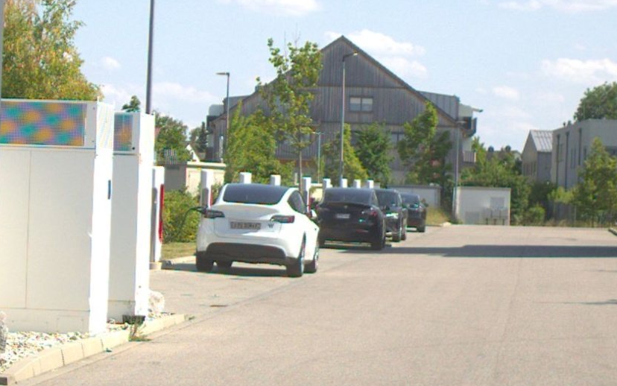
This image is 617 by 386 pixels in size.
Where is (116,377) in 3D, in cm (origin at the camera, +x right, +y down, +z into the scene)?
(-153, 147, 2042)

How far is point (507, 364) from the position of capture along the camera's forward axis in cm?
2211

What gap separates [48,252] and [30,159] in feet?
3.02

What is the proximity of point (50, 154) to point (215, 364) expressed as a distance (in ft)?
10.9

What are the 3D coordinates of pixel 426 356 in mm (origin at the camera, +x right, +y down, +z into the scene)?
(1074, 1474, 23283)

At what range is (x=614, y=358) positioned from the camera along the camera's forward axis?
2301 cm

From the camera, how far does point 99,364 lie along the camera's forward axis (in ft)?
72.8

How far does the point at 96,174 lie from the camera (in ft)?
79.9

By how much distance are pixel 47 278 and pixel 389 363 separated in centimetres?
382

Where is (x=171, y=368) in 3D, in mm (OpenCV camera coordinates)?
(-1160, 1482, 21687)

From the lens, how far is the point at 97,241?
24.3 metres

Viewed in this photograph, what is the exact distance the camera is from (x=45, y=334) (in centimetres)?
2361

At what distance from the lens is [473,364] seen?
73.2ft

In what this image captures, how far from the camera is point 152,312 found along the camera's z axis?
2700cm

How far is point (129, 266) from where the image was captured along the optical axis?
2512 centimetres
